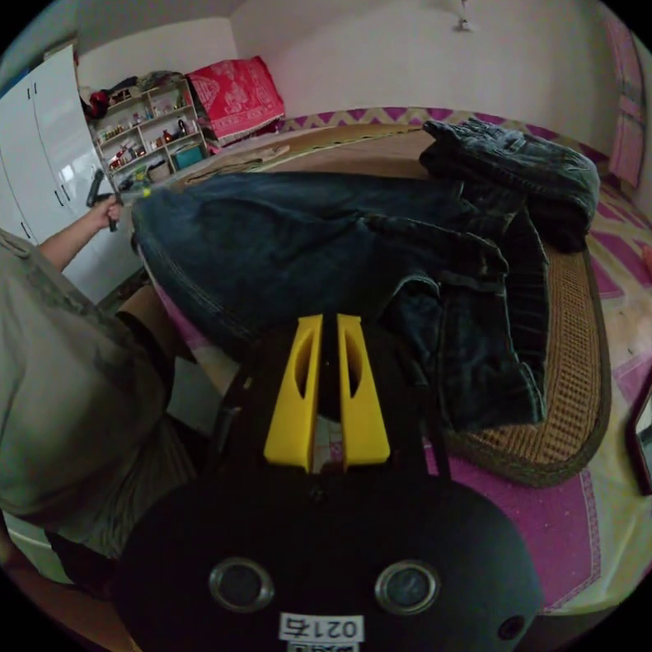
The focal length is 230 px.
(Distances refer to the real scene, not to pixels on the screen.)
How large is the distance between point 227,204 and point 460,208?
524 millimetres

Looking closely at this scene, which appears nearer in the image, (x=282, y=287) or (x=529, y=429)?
(x=529, y=429)

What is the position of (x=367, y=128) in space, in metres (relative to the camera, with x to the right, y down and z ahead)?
(0.331, -1.622, 1.501)

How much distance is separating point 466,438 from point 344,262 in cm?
24.6

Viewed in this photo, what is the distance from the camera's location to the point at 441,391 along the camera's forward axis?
140 millimetres

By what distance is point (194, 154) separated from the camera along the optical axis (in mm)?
2338

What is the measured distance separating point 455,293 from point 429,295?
0.028m

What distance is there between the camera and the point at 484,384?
127 millimetres

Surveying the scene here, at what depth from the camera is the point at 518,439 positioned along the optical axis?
0.489 ft

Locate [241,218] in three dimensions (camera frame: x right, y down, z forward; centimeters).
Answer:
(-18.0, -22.5, 44.7)

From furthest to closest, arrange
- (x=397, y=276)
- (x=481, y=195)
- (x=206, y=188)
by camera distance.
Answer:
(x=206, y=188)
(x=481, y=195)
(x=397, y=276)

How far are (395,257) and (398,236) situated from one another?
0.191ft

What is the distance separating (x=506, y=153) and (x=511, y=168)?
0.284 ft

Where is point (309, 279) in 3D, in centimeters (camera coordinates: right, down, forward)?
(-2.1, -5.9, 29.6)

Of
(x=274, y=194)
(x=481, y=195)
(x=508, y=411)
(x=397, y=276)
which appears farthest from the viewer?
(x=274, y=194)

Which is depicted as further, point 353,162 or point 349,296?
point 353,162

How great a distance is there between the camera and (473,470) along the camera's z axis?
0.507 ft

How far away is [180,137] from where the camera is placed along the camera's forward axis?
6.922ft

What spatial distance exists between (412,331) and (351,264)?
0.466 feet

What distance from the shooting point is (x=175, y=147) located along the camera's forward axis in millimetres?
2154

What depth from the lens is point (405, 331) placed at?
197 mm

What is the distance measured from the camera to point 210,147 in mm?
2344
